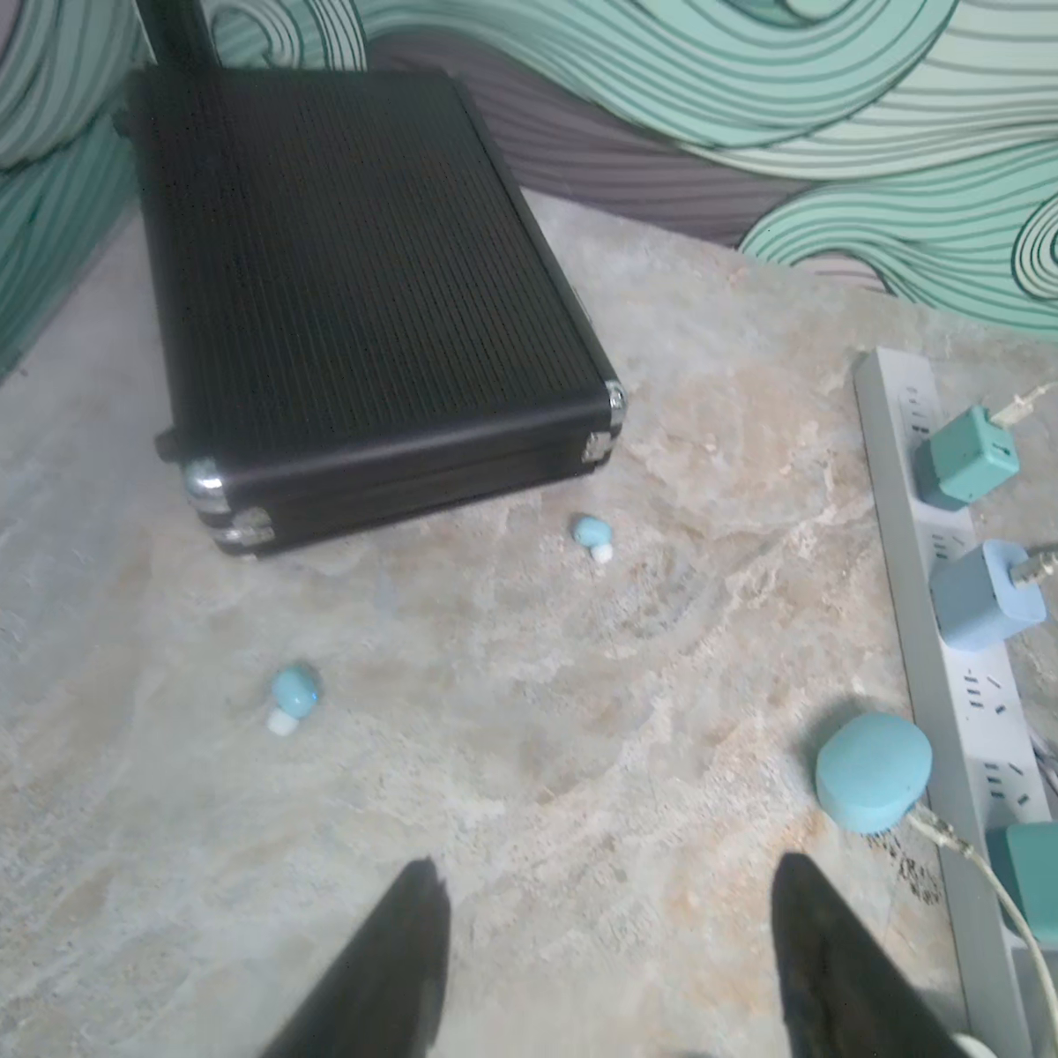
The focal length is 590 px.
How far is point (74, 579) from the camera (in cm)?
27.6
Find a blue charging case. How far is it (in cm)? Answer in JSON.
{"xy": [874, 770], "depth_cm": 28.0}
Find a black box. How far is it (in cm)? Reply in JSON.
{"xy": [338, 274], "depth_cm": 31.8}
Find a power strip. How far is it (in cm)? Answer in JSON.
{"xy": [971, 697], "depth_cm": 31.3}
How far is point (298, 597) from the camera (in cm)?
29.3
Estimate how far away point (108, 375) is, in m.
0.32
